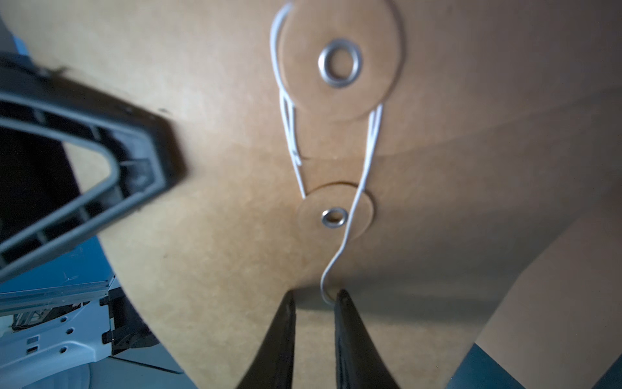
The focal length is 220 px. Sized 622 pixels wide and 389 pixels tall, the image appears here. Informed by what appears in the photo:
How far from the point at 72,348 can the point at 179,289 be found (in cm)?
33.1

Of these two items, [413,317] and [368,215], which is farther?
[413,317]

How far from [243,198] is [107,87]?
43mm

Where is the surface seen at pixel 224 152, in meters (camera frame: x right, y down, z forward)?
(-0.025, -0.008, 0.062)

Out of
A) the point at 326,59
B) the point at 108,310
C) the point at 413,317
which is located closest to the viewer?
the point at 326,59

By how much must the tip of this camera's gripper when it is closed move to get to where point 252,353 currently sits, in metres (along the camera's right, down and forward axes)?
(-0.032, 0.033, 0.019)

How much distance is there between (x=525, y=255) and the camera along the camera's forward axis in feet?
0.269

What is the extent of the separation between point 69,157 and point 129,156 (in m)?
0.020

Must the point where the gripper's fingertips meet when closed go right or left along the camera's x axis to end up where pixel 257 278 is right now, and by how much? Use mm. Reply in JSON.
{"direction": "left", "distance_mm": 23}

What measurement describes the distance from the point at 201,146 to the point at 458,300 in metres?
0.114

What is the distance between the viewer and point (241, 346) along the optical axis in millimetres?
111

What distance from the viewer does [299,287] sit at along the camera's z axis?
0.092 meters

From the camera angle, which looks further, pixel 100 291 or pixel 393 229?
pixel 100 291

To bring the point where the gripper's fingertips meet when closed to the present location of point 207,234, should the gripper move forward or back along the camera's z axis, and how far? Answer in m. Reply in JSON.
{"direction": "back", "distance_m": 0.018}

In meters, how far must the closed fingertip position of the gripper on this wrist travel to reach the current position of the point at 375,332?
0.035

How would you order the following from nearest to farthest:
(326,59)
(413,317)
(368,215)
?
(326,59), (368,215), (413,317)

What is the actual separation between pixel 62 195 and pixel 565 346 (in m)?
0.376

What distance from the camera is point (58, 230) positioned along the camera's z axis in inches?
2.52

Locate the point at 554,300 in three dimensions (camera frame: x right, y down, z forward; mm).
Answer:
(242, 111, 218)

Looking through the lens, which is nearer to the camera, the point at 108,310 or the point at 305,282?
the point at 305,282

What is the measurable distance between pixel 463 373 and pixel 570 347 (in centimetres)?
9.8

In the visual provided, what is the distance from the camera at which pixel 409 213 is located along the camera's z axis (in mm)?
73

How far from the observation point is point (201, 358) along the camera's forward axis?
0.369ft

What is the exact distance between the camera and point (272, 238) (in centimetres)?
7.9

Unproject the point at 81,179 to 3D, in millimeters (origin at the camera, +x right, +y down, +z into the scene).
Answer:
(-66, -1, 62)

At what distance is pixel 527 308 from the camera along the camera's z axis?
0.739 ft

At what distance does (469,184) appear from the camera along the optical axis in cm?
6.6
